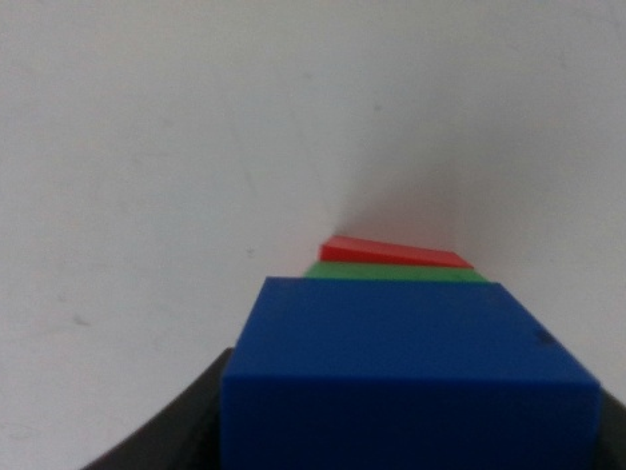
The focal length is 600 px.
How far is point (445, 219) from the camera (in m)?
0.233
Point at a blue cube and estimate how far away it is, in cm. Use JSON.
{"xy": [399, 381], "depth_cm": 8.5}
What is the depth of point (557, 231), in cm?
23.4
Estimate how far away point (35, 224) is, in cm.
23.1
